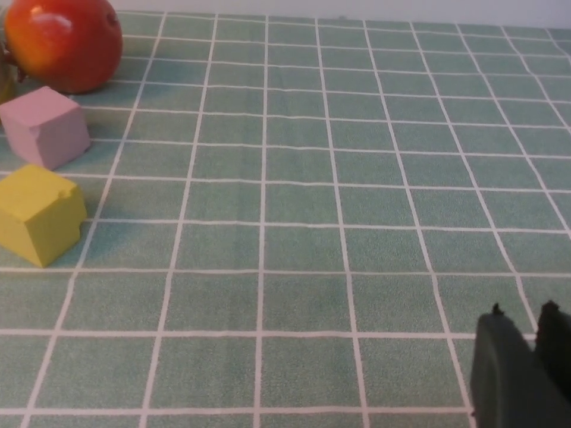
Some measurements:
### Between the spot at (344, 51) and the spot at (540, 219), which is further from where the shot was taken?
The spot at (344, 51) is the more distant one.

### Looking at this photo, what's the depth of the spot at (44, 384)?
Depth: 24.1 cm.

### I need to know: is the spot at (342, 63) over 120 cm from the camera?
nope

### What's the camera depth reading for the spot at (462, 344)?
Approximately 26.4 cm.

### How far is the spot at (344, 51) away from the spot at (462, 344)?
Around 32.2 cm, point to point.

